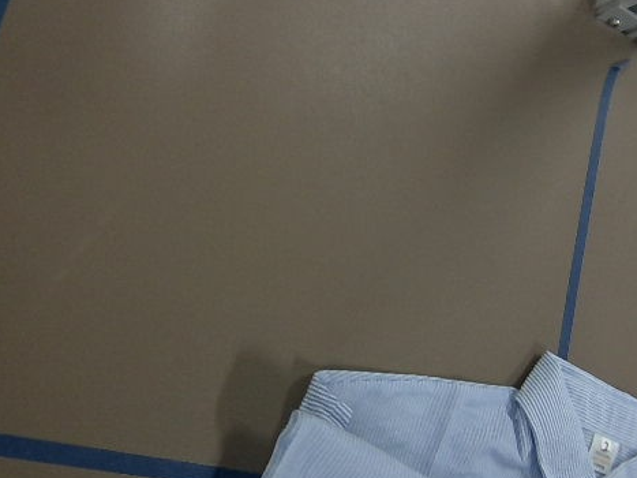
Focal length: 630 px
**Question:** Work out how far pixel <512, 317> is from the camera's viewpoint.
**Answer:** 16.8 inches.

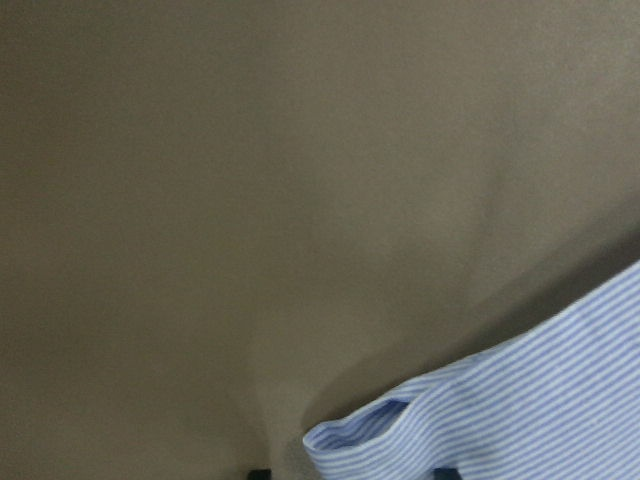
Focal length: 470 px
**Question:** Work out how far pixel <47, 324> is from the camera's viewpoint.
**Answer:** 5.7 inches.

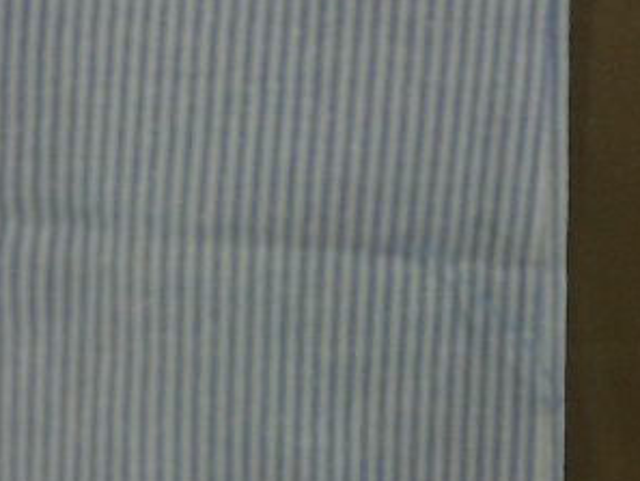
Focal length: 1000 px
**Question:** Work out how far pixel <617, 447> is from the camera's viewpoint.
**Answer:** 6.1 inches.

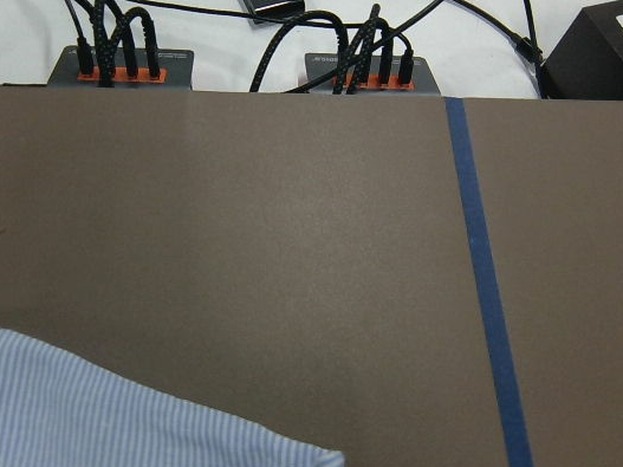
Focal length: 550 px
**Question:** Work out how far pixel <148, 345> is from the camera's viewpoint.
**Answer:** 8.7 inches.

